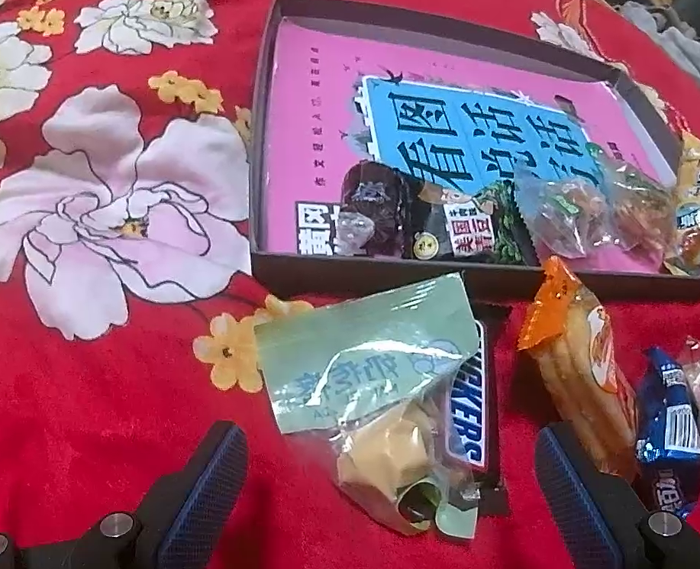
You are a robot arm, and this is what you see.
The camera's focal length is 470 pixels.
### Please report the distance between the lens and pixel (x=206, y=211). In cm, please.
Somewhere near 21 cm.

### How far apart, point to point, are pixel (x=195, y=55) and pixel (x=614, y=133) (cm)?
roughly 31 cm

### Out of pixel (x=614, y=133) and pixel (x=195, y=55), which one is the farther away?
I'd go with pixel (x=614, y=133).

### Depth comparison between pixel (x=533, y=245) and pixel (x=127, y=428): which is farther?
Pixel (x=533, y=245) is more distant.

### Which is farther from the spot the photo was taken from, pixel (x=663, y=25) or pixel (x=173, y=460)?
Pixel (x=663, y=25) lies farther out.

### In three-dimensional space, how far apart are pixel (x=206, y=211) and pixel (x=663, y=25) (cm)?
About 170 cm apart.

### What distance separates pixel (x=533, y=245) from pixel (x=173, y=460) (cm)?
Around 18 cm, point to point.

